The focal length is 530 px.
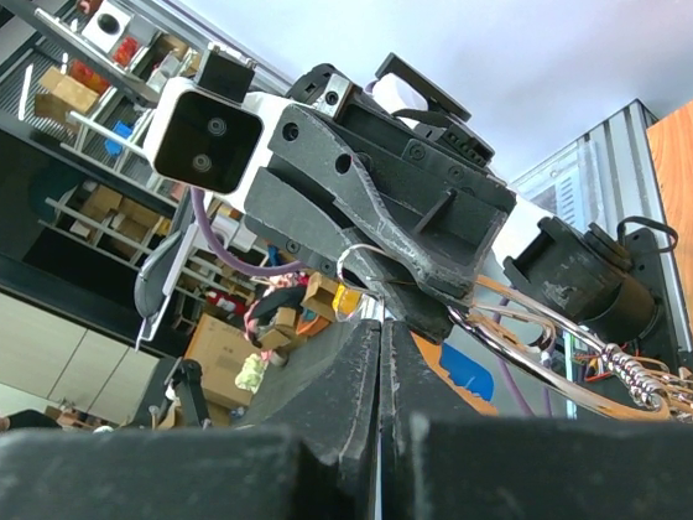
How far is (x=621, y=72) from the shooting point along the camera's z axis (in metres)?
0.622

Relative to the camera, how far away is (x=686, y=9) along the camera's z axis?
549 mm

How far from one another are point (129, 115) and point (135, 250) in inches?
40.09

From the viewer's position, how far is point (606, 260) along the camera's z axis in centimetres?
41.5

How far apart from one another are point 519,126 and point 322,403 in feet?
2.326

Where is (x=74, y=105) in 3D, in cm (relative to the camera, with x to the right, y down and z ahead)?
(-191.6, -109.2, 388.9)

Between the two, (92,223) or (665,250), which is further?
(92,223)

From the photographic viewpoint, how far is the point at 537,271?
1.422 feet

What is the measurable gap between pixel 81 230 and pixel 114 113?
0.910 meters

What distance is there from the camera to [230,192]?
10.19 inches

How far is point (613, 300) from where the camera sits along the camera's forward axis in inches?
16.99

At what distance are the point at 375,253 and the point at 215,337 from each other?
398.8 centimetres

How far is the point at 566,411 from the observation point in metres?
0.512

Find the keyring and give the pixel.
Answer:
(358, 249)

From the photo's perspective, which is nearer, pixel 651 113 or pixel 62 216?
pixel 651 113

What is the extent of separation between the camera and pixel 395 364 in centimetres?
10.3

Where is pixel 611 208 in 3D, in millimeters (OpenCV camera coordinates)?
(308, -59, 594)

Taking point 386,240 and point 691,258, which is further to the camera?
point 691,258
